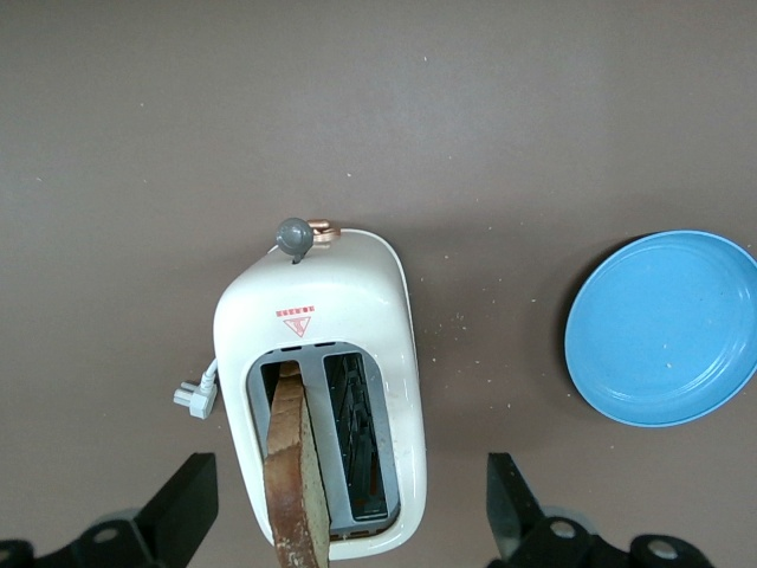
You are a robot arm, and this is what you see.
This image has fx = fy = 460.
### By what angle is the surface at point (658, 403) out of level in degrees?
24

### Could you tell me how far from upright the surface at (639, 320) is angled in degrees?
89

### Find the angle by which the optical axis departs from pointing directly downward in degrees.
13

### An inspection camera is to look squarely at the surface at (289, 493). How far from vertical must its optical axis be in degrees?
36

